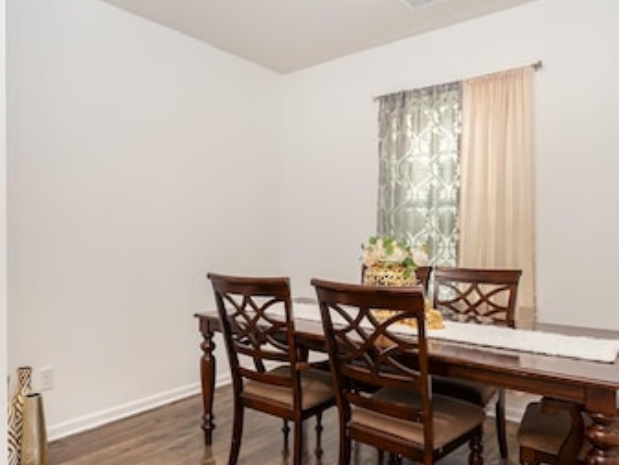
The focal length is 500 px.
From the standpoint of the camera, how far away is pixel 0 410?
1974mm

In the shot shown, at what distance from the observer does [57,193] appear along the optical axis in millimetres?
2729

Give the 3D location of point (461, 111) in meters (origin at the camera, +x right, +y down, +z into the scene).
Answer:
(0.99, -0.81, 3.59)

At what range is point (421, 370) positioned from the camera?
182 cm

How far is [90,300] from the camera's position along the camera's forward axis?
289 cm

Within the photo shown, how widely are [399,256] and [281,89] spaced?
103 inches

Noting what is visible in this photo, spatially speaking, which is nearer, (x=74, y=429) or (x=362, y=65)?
(x=74, y=429)

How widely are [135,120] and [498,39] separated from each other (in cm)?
243

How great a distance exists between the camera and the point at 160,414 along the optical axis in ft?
10.3

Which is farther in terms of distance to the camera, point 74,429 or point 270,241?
point 270,241

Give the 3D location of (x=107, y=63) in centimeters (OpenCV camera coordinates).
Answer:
(-129, -107, 303)

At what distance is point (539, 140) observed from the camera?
334cm

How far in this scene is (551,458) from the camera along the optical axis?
6.20ft

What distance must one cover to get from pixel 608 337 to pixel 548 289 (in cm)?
95

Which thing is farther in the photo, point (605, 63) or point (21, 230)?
point (605, 63)

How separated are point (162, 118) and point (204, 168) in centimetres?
51

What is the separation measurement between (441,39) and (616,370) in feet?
8.70

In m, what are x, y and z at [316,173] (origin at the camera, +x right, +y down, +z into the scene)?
(0.03, -0.49, 4.30)

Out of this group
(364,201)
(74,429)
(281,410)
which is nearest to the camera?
(281,410)

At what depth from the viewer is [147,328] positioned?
326 centimetres

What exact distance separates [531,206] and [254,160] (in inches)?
82.6

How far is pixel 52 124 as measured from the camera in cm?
271

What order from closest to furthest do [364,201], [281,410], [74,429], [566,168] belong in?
[281,410]
[74,429]
[566,168]
[364,201]
